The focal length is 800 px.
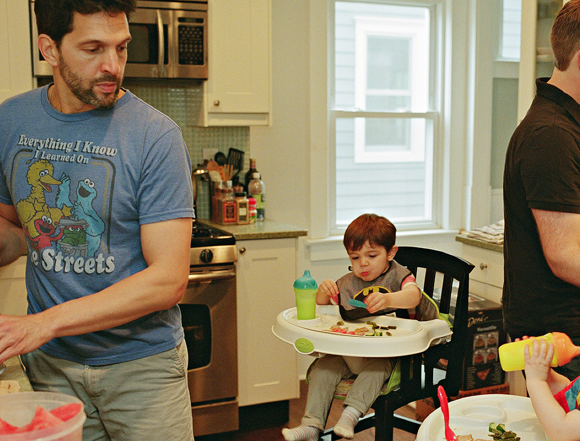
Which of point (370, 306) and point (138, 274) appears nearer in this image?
point (138, 274)

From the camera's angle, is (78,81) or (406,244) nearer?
(78,81)

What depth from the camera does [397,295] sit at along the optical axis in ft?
8.42

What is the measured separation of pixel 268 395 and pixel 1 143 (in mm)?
2321

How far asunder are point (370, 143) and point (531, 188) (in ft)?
9.56

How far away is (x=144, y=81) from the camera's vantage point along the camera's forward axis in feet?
13.8

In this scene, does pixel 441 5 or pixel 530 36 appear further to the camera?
pixel 441 5

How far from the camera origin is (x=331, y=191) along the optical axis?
15.4ft

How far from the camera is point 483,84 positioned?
481 centimetres

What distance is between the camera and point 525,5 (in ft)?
12.9

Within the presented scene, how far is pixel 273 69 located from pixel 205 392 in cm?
183

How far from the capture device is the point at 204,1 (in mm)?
3887

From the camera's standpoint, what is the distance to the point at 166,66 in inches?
152

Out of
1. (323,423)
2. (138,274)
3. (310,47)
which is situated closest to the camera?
(138,274)

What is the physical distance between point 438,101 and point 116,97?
335 centimetres

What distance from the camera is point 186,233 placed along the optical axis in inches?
73.5

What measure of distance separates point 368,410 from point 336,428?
4.8 inches

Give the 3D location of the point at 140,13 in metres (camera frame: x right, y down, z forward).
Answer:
(-0.68, -0.94, 3.78)

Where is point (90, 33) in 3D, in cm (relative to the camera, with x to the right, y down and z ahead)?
(-43, -40, 181)

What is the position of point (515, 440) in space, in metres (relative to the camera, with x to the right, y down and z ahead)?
(0.48, 0.47, 1.65)

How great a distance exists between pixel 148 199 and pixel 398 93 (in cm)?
329

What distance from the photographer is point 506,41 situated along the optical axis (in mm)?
4824

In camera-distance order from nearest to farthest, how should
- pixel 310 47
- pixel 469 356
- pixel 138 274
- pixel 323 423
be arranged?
pixel 138 274, pixel 323 423, pixel 469 356, pixel 310 47
